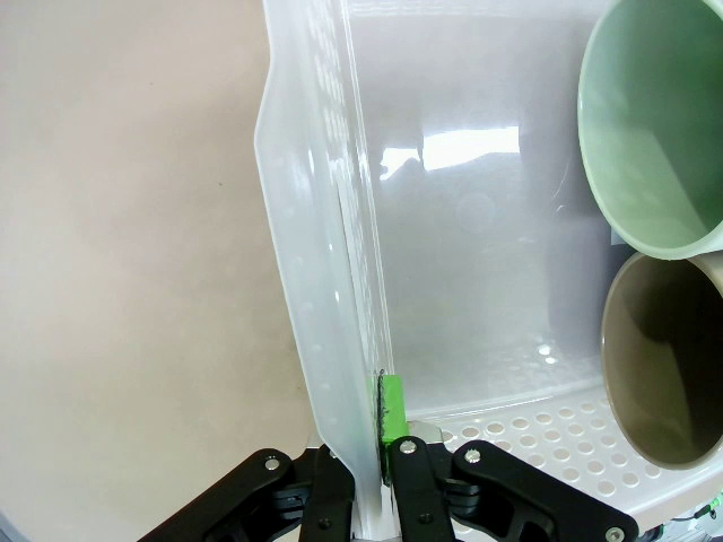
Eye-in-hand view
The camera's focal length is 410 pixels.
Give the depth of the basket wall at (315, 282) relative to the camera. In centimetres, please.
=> 8.1 cm
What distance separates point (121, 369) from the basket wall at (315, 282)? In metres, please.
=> 0.163 m
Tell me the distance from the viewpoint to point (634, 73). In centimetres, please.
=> 13.7 cm
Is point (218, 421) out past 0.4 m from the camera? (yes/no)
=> no
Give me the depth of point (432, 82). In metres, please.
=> 0.157 m
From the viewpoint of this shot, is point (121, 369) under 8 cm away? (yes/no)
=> no
